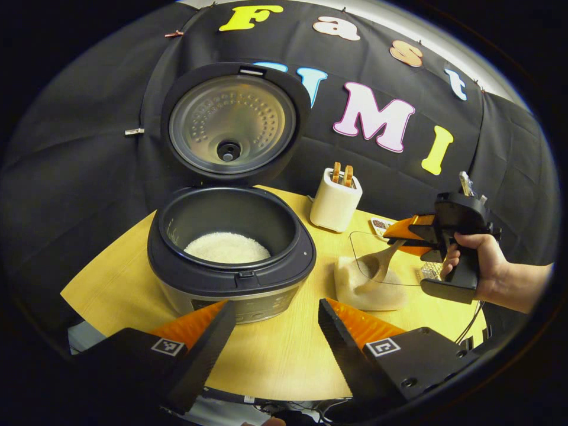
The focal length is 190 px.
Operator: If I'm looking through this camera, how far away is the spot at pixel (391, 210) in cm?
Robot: 83.5
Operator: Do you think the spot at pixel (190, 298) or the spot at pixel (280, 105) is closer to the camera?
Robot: spot at pixel (190, 298)
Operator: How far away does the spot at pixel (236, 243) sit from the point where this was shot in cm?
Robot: 35.2
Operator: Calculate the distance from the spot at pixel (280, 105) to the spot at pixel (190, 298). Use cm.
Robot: 31.5
